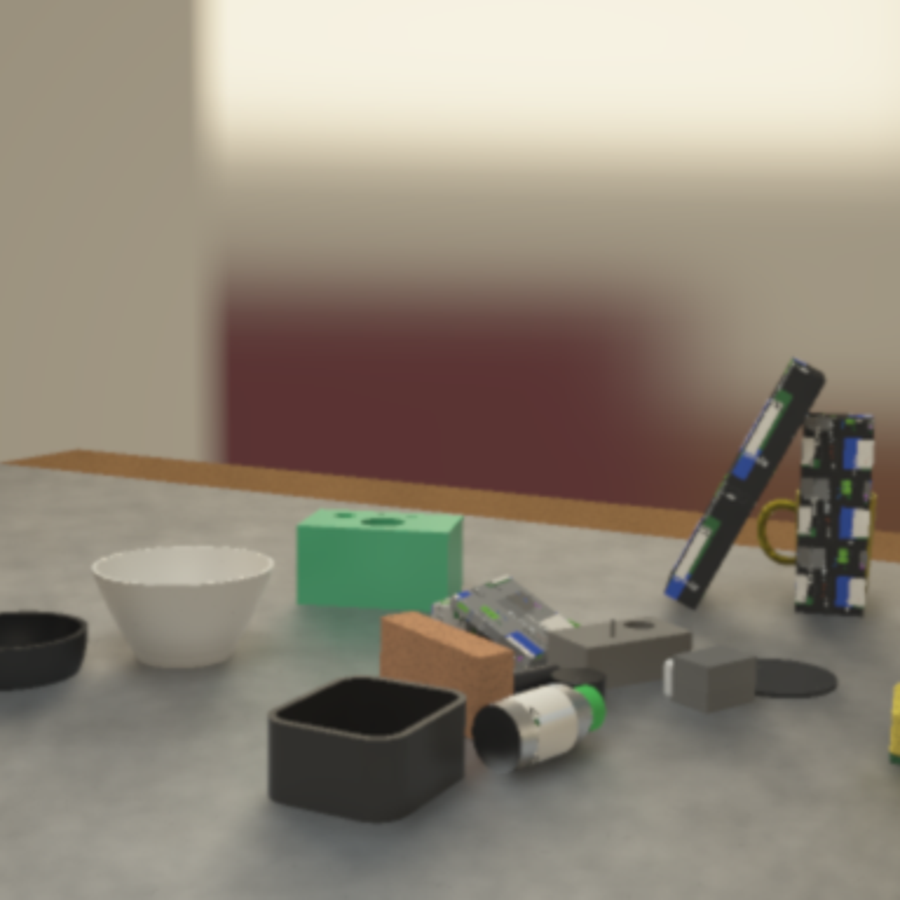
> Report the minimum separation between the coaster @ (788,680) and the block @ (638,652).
About 1.9 cm
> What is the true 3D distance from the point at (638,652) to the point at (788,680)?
About 11.6 cm
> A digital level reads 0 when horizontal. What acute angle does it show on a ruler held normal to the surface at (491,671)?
About 0°
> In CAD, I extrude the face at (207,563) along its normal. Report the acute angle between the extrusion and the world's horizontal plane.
About 18°
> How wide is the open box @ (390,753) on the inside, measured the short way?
About 8.4 cm
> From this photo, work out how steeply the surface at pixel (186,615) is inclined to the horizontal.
About 67°
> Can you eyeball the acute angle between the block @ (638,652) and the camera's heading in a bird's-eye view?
About 60°
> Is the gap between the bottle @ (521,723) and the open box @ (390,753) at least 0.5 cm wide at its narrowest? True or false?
True
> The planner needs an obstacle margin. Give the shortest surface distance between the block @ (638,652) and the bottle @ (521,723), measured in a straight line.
About 9.3 cm
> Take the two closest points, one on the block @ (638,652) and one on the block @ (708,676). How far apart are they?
About 4.0 cm
